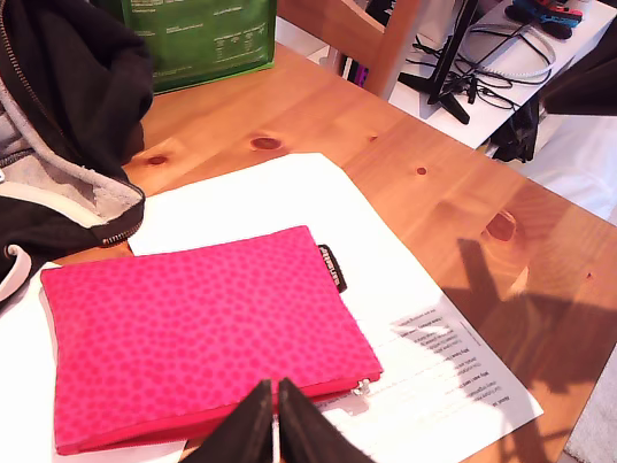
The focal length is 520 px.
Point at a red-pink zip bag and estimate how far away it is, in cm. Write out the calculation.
Location: (169, 336)
Edge pixels: (58, 363), (349, 314)
Size in pixels = √((349 − 58)² + (363 − 314)²) = 295 px
Actual size ≈ 19.2 cm
Distance = focal length × actual size / size in pixels = 520 × 19.2 / 295 = 33.8 cm
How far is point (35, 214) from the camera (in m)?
0.412
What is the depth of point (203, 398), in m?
0.305
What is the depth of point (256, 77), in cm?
58.1
